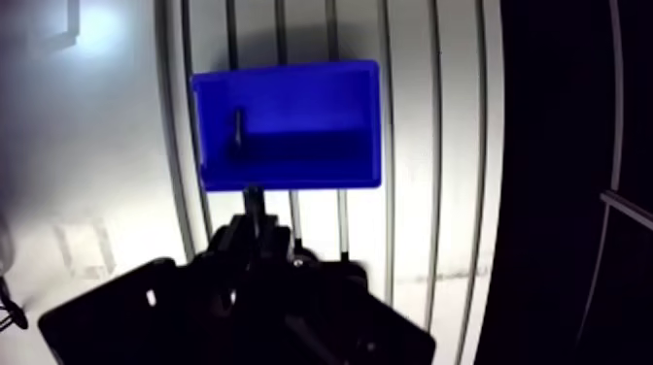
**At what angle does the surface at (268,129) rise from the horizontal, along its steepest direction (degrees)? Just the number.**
3

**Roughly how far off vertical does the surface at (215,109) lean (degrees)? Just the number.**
36

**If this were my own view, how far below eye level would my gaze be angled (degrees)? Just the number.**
74

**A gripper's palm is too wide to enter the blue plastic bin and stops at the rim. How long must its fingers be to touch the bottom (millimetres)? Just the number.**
70

